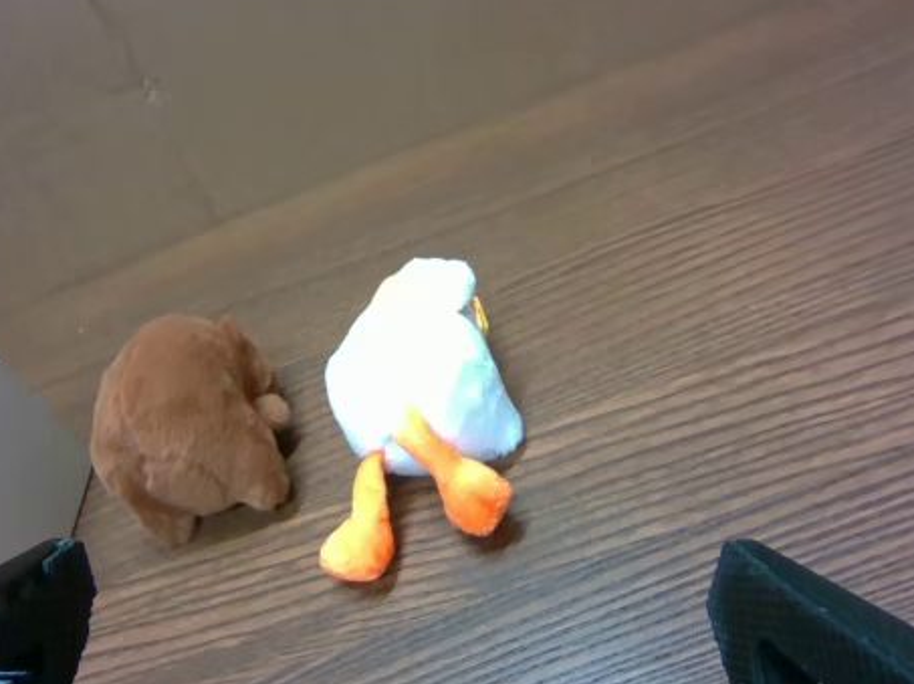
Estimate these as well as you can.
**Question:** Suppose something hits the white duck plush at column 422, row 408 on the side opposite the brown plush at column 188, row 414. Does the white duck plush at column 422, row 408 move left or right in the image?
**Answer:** left

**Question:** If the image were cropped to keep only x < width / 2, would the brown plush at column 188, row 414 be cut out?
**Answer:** no

